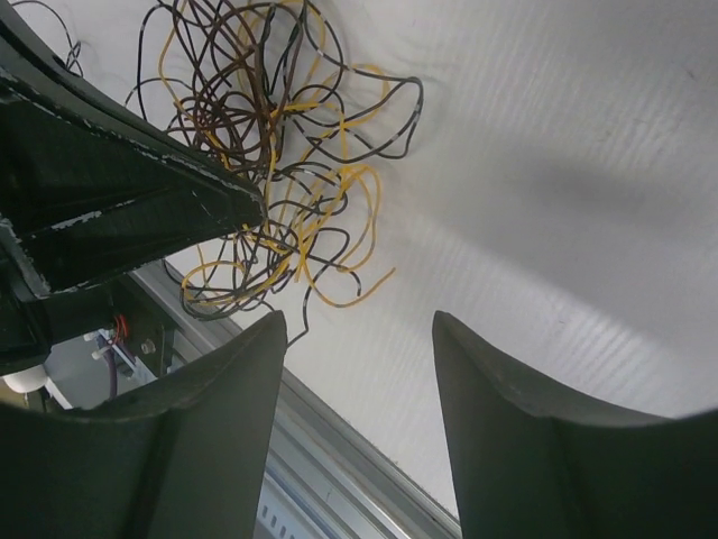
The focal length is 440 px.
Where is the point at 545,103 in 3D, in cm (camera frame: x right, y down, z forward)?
(6.6, -6.0, 15.7)

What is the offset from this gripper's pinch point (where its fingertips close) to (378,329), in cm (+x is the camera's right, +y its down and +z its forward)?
(1.0, 1.3, 8.2)

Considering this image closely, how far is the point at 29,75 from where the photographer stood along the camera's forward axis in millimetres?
118

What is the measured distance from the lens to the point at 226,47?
24.0 cm

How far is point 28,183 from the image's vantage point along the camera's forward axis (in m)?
0.132

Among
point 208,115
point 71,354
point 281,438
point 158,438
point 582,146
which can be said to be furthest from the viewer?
point 71,354

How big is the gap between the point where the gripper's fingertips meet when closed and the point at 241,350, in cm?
5.3

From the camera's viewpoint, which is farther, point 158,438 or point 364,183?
point 364,183

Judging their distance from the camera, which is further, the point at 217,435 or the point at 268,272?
the point at 268,272

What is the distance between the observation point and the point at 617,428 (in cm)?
4.2

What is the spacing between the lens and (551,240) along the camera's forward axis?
6.64 inches

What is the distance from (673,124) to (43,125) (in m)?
0.192

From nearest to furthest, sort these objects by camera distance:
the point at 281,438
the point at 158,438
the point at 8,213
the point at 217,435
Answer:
the point at 158,438 < the point at 217,435 < the point at 8,213 < the point at 281,438

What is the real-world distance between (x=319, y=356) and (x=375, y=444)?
0.062m

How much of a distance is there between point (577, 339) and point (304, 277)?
0.478 ft

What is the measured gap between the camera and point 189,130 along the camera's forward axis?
0.871 ft

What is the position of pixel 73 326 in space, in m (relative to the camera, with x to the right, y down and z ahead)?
(-0.248, 0.048, 0.370)

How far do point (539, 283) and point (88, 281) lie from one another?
167 mm

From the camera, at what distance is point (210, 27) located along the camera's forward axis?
0.794 feet

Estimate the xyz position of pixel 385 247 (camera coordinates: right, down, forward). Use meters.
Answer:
(0.011, -0.012, 0.214)

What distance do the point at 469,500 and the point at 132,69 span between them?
33.0cm

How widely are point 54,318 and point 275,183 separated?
252 millimetres

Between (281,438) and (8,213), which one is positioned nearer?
(8,213)

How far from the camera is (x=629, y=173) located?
0.148 meters

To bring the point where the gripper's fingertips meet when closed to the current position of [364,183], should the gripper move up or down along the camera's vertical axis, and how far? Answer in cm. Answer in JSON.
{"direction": "up", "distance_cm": 6.0}

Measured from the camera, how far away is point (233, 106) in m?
0.244

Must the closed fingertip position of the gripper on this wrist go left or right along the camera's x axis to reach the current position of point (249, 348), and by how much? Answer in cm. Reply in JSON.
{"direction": "left", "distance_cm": 2.6}
